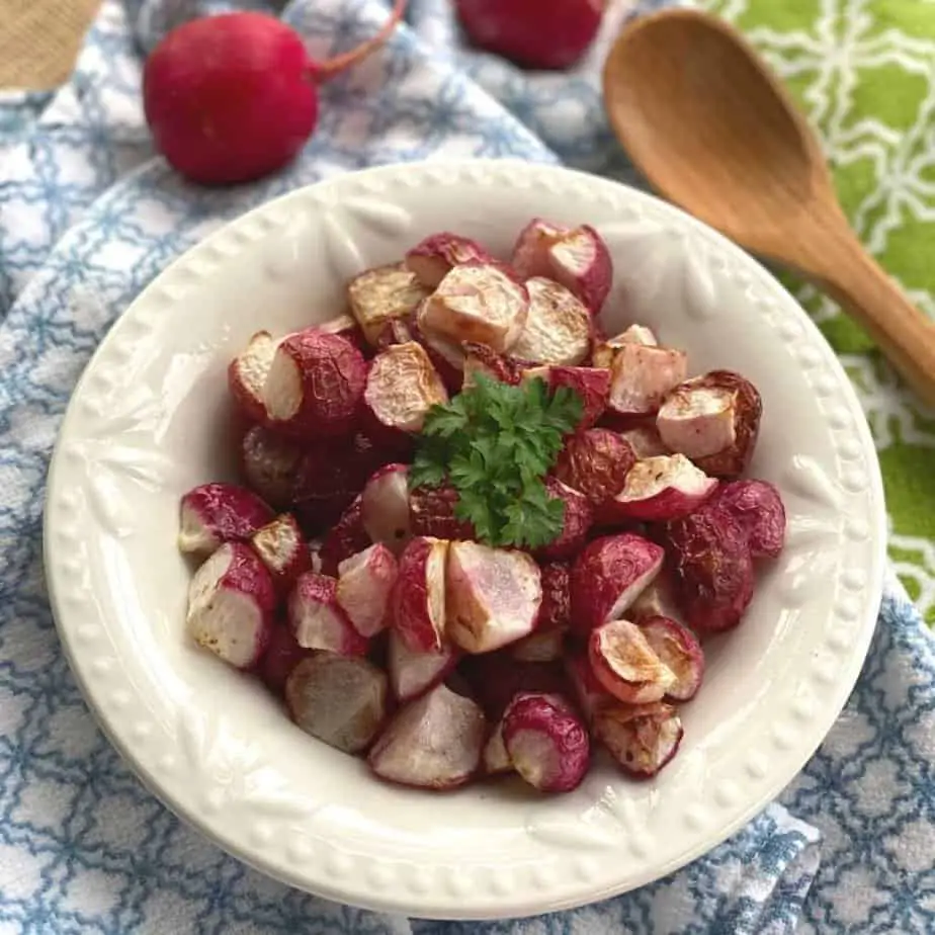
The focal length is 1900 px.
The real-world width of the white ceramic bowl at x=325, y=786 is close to 21 centimeters.
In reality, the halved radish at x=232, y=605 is 2 centimeters wide.
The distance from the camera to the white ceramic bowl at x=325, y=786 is 45 centimeters.
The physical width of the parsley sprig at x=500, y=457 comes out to 4 centimeters.
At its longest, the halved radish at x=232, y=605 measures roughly 3 centimeters.
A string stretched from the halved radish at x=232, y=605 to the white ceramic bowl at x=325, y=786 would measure 5 centimeters.
